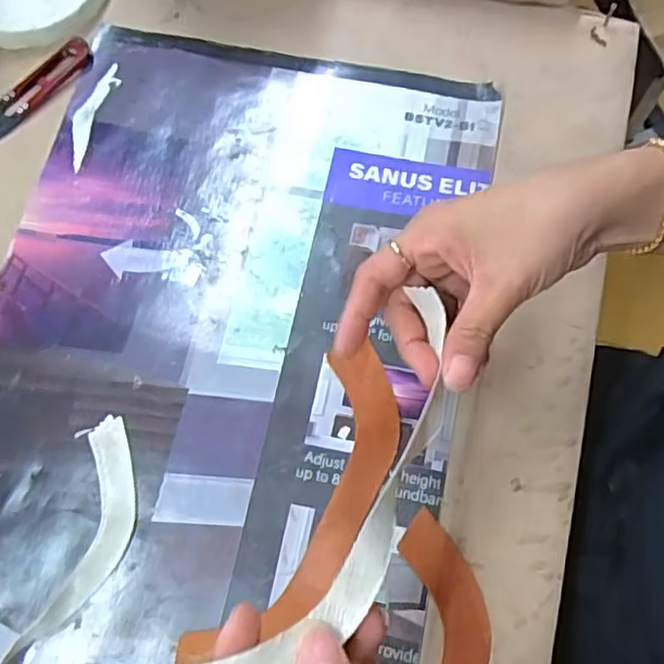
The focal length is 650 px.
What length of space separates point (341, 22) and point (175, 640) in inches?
16.24

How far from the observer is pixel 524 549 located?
34.6 centimetres

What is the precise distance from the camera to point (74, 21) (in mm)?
462

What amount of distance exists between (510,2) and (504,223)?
0.268 meters

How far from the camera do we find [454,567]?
34.3 centimetres

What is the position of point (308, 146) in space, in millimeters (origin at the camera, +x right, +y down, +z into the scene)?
(-16, -124, 440)

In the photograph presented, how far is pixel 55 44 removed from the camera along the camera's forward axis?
46.2 centimetres

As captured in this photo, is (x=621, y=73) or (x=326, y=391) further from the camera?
(x=621, y=73)

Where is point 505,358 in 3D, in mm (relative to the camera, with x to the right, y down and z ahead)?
(104, 16, 388)

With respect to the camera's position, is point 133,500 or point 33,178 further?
point 33,178

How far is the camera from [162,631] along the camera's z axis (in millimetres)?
335

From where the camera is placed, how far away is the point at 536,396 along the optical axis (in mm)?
379

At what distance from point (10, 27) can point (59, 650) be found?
0.397m

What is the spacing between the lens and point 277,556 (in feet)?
1.144

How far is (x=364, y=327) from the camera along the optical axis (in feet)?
1.045

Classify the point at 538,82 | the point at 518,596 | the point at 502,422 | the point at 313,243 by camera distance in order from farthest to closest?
the point at 538,82
the point at 313,243
the point at 502,422
the point at 518,596

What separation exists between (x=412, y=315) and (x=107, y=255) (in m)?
0.203

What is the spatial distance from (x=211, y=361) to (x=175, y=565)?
0.116m

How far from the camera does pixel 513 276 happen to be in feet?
0.956

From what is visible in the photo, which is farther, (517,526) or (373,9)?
(373,9)

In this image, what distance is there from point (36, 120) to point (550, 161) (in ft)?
1.132

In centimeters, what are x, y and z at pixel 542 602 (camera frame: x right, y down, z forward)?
(11.2, 14.4, 33.7)

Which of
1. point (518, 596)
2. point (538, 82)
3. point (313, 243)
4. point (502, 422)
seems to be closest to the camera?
point (518, 596)
